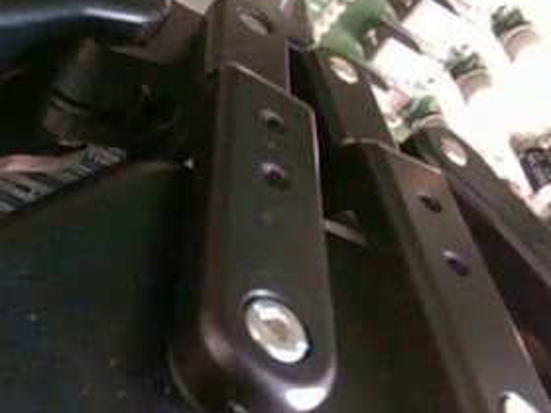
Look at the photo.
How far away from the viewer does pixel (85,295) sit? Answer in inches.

2.5

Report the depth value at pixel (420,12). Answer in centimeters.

16.2

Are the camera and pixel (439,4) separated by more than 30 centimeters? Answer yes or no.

No.

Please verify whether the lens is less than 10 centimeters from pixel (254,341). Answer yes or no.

Yes.

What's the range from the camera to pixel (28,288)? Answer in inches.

2.4

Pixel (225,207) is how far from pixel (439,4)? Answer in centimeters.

10.2

